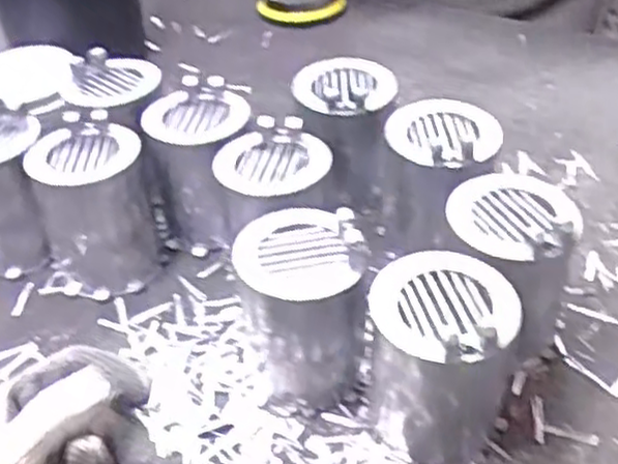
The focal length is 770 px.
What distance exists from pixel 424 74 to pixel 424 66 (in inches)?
0.56

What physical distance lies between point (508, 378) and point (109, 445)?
0.927 feet

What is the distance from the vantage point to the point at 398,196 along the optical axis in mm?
640

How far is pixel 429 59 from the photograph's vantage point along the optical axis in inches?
36.30

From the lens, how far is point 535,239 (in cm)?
50.2

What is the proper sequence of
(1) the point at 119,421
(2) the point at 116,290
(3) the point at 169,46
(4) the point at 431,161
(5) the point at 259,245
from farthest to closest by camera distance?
(3) the point at 169,46
(2) the point at 116,290
(4) the point at 431,161
(5) the point at 259,245
(1) the point at 119,421

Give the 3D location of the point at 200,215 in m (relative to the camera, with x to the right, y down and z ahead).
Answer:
(-0.097, -0.014, 0.693)

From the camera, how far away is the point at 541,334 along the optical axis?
1.890 feet

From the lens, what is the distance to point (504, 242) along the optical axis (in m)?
0.51

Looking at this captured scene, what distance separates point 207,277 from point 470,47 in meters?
0.44

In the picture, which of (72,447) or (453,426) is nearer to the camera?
(72,447)

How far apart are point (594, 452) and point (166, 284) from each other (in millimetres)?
358

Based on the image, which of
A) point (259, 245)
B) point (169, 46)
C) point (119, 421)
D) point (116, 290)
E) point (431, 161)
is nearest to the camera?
point (119, 421)

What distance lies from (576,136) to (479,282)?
366 millimetres

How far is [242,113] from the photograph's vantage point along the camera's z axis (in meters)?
0.65

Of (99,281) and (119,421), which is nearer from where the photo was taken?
(119,421)

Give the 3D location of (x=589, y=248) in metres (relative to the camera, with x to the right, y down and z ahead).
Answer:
(0.240, 0.014, 0.663)

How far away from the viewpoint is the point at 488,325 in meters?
0.45

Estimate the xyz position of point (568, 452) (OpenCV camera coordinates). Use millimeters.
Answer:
(172, 146, 513)

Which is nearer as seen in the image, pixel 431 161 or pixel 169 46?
pixel 431 161

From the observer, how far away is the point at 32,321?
0.62m

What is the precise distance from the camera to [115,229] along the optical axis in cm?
61.7
